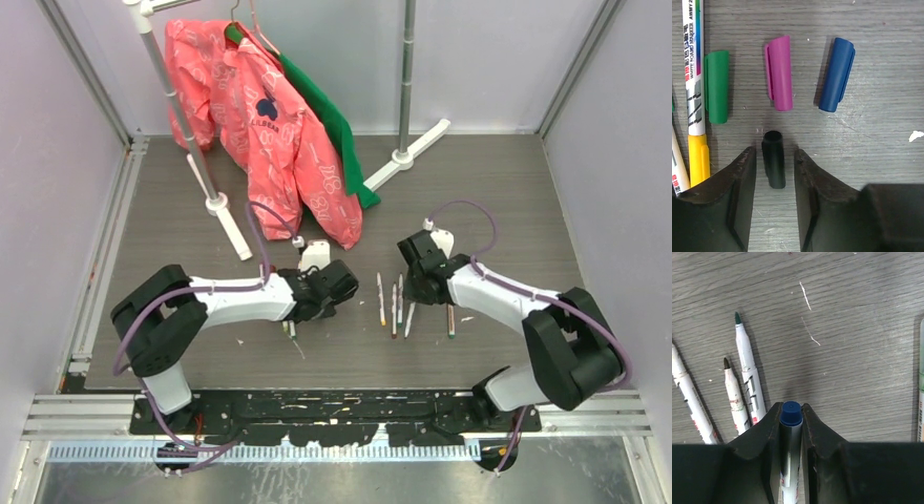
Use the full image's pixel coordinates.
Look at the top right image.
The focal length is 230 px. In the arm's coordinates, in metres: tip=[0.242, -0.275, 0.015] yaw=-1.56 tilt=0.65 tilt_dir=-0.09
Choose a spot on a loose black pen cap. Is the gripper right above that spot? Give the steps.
Loose black pen cap: pixel (773, 160)
Where the gripper would land: (773, 154)
Offset right in the picture ≈ 0.000 m
Offset up in the picture ≈ -0.001 m
Picture right, in the arm's axes = (cos(yaw), sin(yaw)) = (cos(-1.56), sin(-1.56)) = (0.011, -1.000)
Picture up, in the arm's axes = (-sin(yaw), cos(yaw)) = (1.000, 0.011)
Move = offset right * picture right + offset up * picture up = 0.000 * (0.011, -1.000) + (-0.001) * (1.000, 0.011) = (-0.001, 0.000) m
Goal = tip + move = (0.242, -0.275) + (-0.001, 0.000) = (0.241, -0.275) m
Length of the move = sqrt((-0.001)^2 + 0.000^2) = 0.001 m
Lined up (within 0.02 m)? 0.001 < 0.02, so yes
